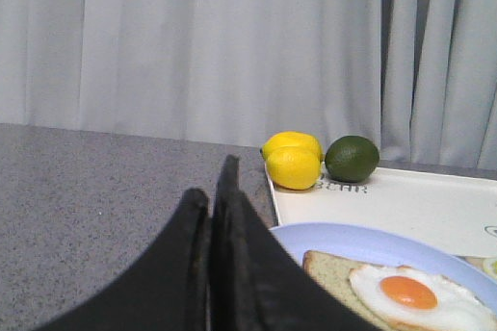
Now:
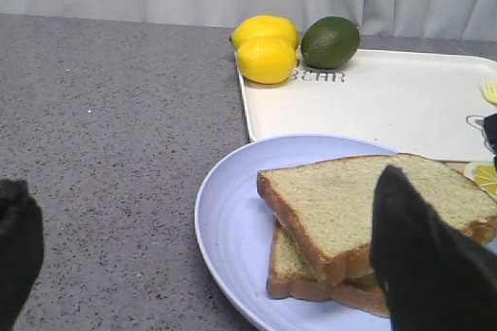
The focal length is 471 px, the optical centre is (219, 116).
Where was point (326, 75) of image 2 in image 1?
[349, 187]
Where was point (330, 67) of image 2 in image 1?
[353, 181]
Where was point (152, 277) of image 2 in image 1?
hidden
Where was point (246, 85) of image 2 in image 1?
[275, 189]
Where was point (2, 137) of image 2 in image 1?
[59, 216]
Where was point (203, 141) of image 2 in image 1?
hidden
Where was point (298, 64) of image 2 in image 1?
[322, 177]
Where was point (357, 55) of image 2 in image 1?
[378, 172]
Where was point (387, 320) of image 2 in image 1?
out of view
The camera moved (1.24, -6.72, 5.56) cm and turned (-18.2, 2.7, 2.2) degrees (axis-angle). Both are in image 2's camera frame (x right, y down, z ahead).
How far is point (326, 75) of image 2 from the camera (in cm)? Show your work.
In image 1: (349, 187)
Lens distortion: small
Without the rotation = (349, 187) rotated by (18.2, -2.7, -2.2) degrees = (325, 32)
Parallax in y = 32 - 75 = -43 px
Pixels from centre = 32 - 116 = -84 px
Depth = (focal length * move down - pixels from centre * move ahead) / parallax = (471 * (-6.72) - (-84) * 5.56) / (-43) = (-3165.12 - (-467.04)) / (-43) = -2698.08 / (-43) = 62.7 cm
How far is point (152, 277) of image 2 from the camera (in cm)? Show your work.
In image 1: hidden, so can't triangulate
Depth by eye ≈ 31.6 cm
